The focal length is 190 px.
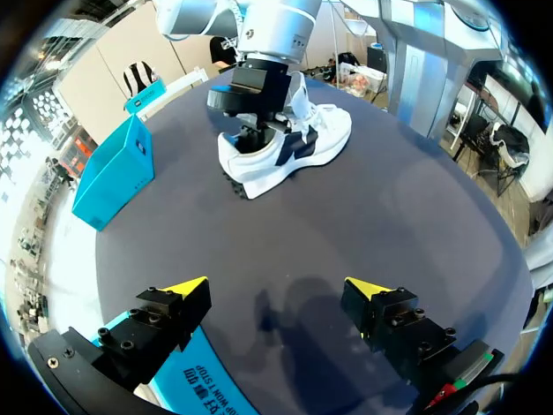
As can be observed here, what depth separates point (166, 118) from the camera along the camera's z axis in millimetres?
689

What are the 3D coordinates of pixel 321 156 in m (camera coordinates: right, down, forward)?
(0.086, -0.097, 0.341)

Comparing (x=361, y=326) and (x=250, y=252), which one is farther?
(x=250, y=252)

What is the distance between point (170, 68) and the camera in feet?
4.62

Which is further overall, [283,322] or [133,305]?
[133,305]

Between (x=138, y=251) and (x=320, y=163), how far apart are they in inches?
17.73

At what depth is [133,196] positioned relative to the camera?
44.5 cm

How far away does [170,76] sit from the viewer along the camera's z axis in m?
1.48

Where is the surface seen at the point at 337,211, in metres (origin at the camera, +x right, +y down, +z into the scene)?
(0.101, 0.006, 0.298)

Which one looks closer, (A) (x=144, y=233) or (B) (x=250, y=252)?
(B) (x=250, y=252)

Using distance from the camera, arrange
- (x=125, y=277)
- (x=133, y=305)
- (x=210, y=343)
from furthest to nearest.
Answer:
(x=125, y=277)
(x=133, y=305)
(x=210, y=343)

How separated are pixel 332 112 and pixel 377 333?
1.253ft

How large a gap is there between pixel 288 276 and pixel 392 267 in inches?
6.28

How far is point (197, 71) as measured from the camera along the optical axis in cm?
136.4

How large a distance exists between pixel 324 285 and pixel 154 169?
558mm

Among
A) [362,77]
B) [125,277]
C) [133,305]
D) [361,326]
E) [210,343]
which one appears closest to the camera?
[361,326]

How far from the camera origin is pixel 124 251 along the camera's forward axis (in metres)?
0.35

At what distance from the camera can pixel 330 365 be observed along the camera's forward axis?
0.594 ft

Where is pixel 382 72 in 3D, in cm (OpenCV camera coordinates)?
(132.5, -170.0, 160.5)

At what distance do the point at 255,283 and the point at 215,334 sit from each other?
0.11 metres

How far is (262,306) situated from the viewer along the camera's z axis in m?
0.25

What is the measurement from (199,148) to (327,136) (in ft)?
1.13

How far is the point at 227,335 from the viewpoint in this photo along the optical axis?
0.749 feet
